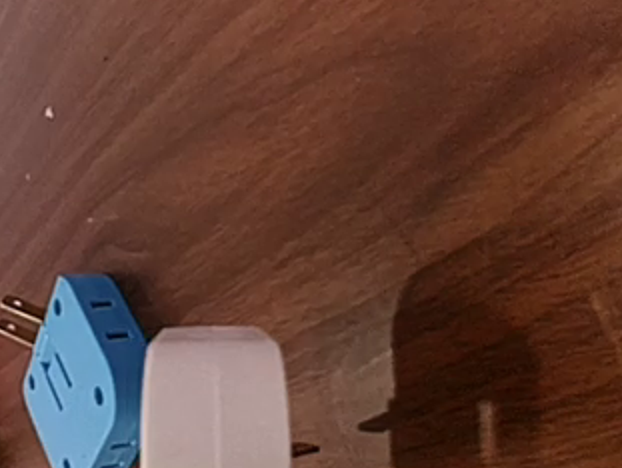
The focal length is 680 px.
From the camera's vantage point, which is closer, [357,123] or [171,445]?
[171,445]

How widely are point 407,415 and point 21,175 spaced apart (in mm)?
207

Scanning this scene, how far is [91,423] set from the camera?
189mm

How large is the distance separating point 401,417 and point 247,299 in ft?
0.167

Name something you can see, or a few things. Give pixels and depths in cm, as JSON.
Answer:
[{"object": "blue adapter", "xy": [89, 379], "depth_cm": 19.0}, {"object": "white adapter plug", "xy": [213, 455], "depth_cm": 7.1}, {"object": "brown table", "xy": [513, 55], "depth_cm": 11.0}]

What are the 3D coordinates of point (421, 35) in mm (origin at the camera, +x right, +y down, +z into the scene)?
(21, -37, 124)

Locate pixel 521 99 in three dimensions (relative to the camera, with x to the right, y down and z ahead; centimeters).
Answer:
(3.6, -2.2, 11.0)

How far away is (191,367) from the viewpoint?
7.4cm

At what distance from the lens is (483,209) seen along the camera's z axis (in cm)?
11.6

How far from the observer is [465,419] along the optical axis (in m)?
0.119

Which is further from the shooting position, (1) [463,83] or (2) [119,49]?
(2) [119,49]

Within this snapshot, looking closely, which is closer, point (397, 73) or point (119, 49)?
point (397, 73)

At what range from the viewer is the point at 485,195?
0.379ft

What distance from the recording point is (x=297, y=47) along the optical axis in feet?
0.485

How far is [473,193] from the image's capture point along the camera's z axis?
0.117m

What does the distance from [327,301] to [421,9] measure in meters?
0.063

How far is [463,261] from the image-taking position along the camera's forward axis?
119 millimetres
